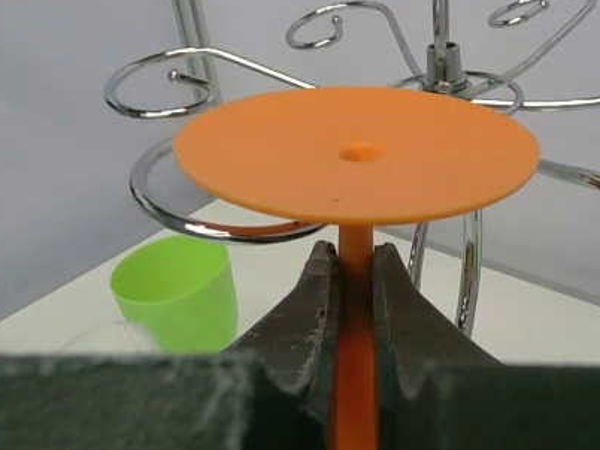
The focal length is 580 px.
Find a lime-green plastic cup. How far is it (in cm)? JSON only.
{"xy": [158, 289], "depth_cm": 44.5}
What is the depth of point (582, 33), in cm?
51.3
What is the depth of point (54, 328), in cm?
62.0
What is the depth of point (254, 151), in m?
0.118
